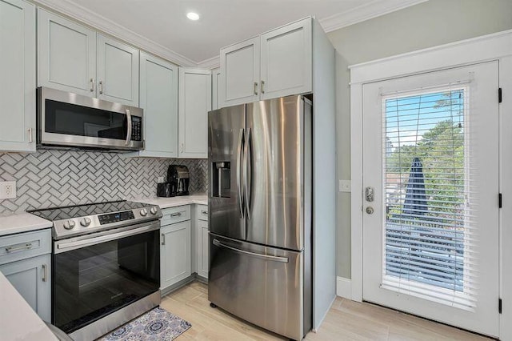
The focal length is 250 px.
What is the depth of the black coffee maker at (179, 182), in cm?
325.6
